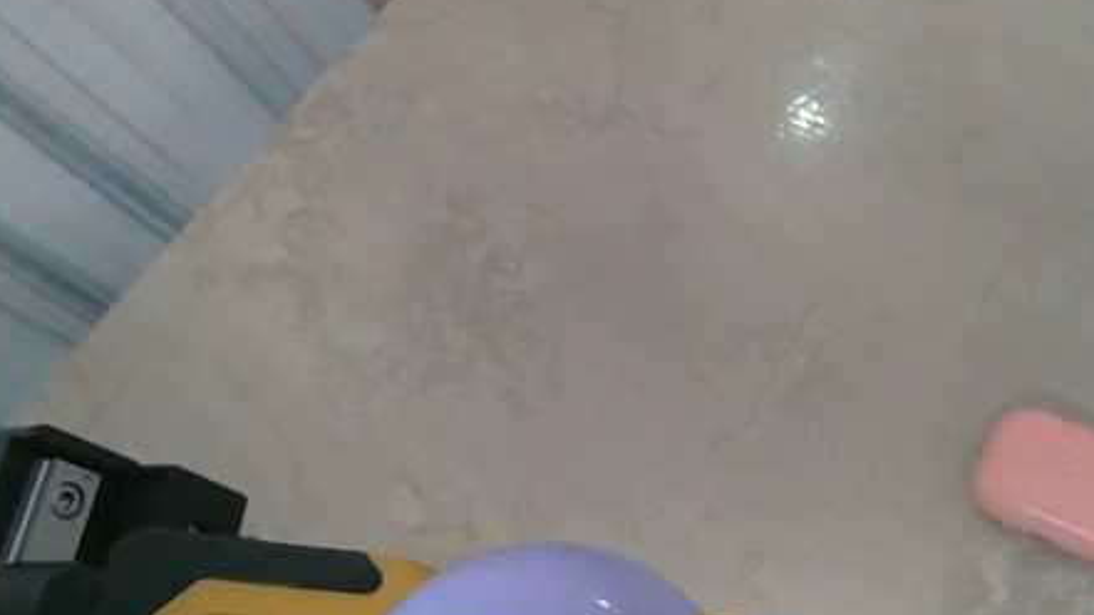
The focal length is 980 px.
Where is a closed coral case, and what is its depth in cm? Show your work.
Pixel: (1070, 482)
Endpoints: (1045, 540), (1092, 428)
Span in pixels = √((1092 - 1045)² + (540 - 428)²) = 121 px
Physical span ≈ 4.4 cm
Distance = focal length · physical span / span in pixels = 980 · 4.4 / 121 = 35.6 cm
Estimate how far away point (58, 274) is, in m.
0.634
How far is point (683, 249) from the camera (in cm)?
47.3
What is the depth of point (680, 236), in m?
0.476
